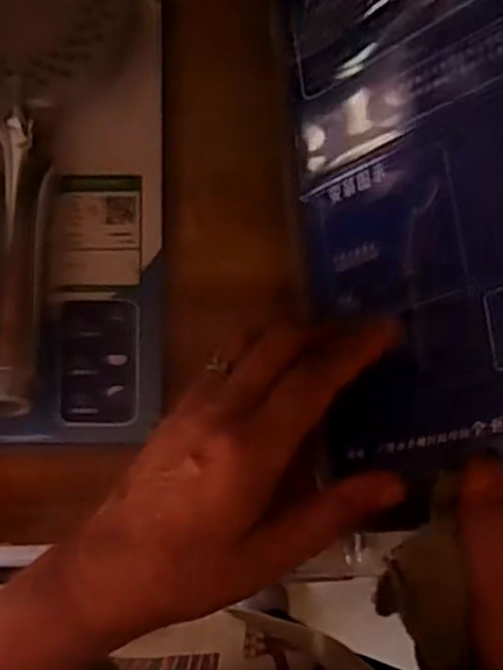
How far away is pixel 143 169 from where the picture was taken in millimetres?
385

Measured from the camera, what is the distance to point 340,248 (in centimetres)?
35.9

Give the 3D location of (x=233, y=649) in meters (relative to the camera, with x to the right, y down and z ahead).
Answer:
(-0.009, 0.155, 0.340)

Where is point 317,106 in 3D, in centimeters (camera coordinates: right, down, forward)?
(3.1, -10.5, 38.5)

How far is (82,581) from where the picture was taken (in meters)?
0.264

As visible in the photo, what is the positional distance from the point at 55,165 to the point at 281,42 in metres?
0.128

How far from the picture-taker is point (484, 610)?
10.53 inches

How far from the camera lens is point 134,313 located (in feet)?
1.189

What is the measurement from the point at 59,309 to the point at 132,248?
47 millimetres

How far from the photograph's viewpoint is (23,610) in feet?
0.868

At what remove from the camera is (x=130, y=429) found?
0.346 metres

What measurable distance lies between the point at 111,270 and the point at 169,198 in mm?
50

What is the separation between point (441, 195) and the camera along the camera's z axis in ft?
1.095

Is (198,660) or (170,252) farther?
(170,252)

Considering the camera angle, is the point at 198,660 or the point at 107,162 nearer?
the point at 198,660

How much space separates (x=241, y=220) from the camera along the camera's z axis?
38.0 centimetres

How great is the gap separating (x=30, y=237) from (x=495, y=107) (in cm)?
20.6

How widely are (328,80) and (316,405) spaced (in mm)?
181

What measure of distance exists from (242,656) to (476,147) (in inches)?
9.80

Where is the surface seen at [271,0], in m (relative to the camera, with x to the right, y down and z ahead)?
(0.009, -0.160, 0.409)
